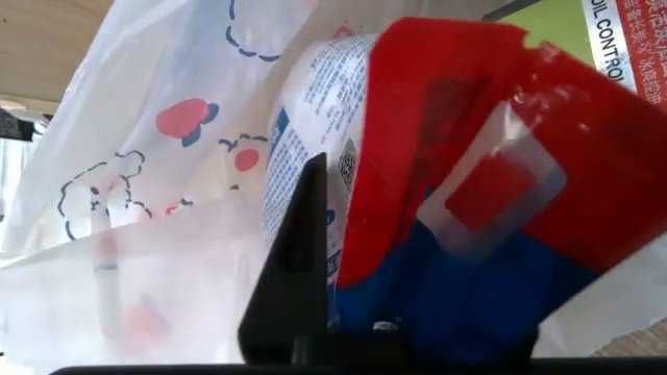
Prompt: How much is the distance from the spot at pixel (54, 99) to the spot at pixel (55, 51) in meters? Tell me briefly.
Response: That's roughly 0.061 m.

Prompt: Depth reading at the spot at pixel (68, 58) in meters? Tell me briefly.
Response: It's roughly 0.394 m from the lens.

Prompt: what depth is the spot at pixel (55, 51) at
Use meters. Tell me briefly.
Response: About 0.383 m.

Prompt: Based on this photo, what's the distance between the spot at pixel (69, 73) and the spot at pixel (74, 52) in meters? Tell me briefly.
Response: Just about 0.027 m.

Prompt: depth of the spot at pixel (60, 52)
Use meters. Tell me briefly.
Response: That's 0.387 m.

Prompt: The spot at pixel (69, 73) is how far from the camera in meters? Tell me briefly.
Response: Estimated at 0.403 m.

